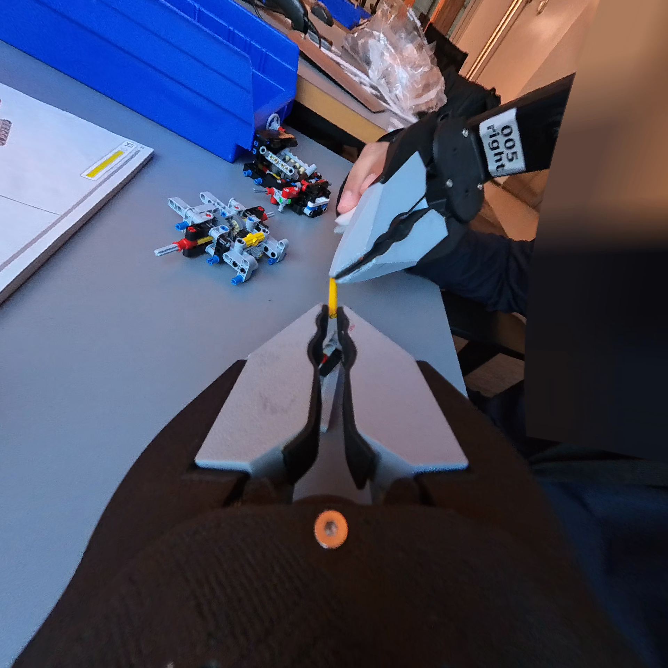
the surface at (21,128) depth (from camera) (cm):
21.5
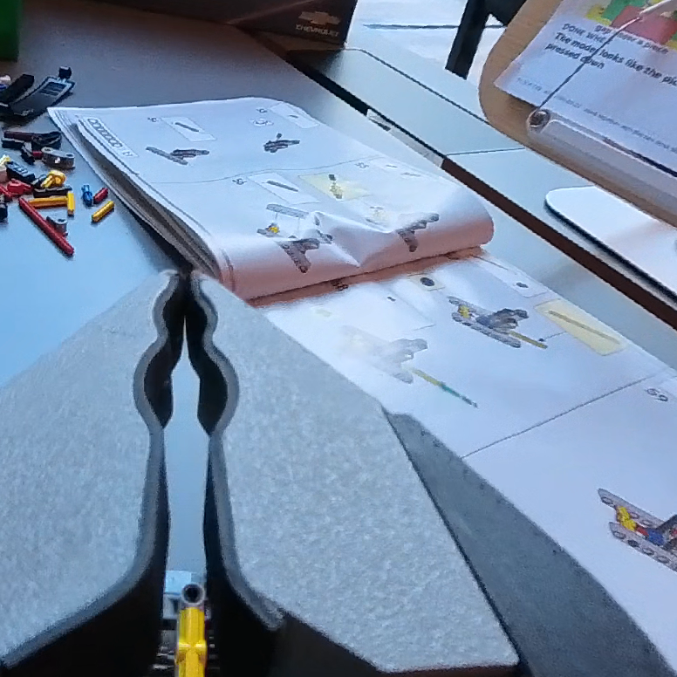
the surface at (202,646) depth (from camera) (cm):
19.0
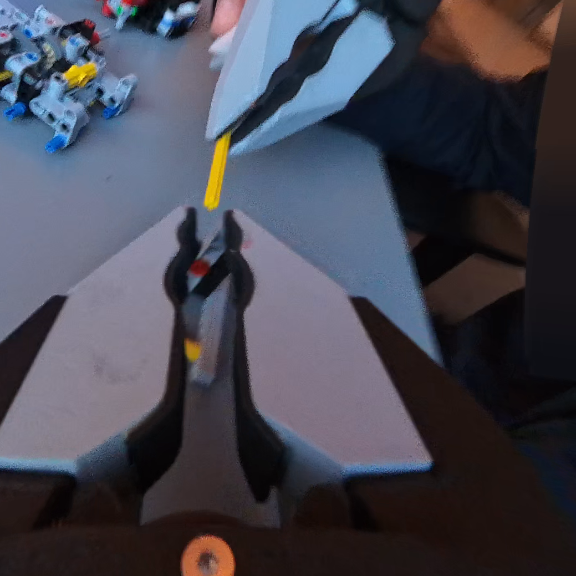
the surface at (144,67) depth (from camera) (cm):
27.0
